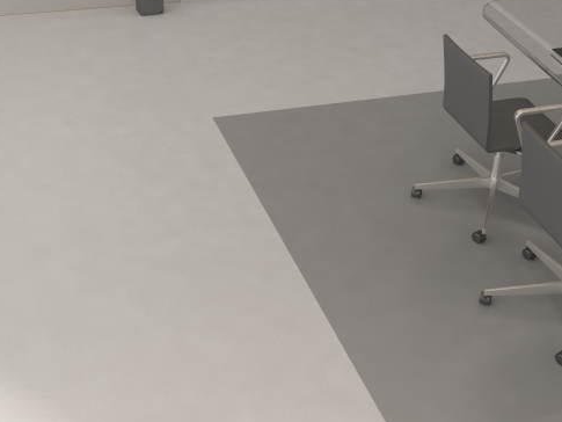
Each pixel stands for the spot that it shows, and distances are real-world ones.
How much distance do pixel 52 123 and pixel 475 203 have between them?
219 cm

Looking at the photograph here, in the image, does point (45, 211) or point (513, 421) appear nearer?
point (513, 421)

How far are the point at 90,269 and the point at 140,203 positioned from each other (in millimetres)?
527

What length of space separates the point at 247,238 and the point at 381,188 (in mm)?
773

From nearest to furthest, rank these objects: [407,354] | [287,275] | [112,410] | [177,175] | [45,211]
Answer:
[112,410] → [407,354] → [287,275] → [45,211] → [177,175]

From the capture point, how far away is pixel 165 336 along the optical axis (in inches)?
157

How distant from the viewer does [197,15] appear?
21.6ft

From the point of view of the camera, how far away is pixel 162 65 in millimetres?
5945

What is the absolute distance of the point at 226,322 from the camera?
4.07 metres

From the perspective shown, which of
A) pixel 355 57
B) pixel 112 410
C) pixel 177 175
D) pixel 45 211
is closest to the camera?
pixel 112 410

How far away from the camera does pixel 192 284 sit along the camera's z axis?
427 cm

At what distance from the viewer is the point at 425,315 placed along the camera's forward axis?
4153mm

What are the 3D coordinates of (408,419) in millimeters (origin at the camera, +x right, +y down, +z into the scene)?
(453, 735, 3673)

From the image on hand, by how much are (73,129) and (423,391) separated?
2423 millimetres

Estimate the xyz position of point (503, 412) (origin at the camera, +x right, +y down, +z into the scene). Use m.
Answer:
(0.80, 0.72, 3.72)

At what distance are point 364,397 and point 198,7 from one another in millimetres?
3640

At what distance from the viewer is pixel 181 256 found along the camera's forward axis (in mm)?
4421

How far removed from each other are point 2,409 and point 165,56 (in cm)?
290

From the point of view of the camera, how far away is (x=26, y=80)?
5708mm

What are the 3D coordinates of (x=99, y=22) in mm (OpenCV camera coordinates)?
(-1132, -1175, 6404)

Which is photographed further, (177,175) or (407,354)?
(177,175)

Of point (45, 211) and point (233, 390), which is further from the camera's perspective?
point (45, 211)

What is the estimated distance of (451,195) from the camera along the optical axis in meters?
4.91
